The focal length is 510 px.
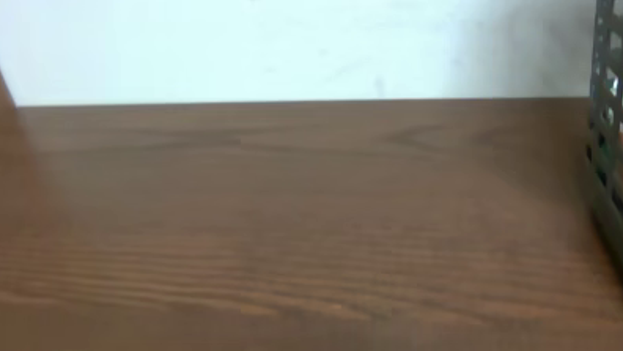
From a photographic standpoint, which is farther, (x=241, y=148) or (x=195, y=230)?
(x=241, y=148)

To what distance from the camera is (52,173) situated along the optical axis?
54.3 cm

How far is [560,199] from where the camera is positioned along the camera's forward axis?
0.409 metres

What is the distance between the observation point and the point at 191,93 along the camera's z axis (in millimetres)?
670

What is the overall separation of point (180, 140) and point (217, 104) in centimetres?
9.9

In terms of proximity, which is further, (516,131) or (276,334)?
(516,131)

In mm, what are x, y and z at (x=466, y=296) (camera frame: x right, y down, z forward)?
(103, 80, 329)

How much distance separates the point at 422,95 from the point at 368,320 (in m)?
0.362

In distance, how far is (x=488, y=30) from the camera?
56.0 cm

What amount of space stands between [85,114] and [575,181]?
22.80 inches

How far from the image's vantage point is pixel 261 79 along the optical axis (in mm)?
641

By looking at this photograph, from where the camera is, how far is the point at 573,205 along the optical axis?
0.401 m

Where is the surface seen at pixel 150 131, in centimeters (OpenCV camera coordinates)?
(-18.6, -5.0, 60.9)

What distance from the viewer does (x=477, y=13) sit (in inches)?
21.79

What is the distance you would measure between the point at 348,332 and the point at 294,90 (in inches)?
15.23

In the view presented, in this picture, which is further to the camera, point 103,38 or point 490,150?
point 103,38

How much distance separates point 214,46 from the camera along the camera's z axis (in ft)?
2.065
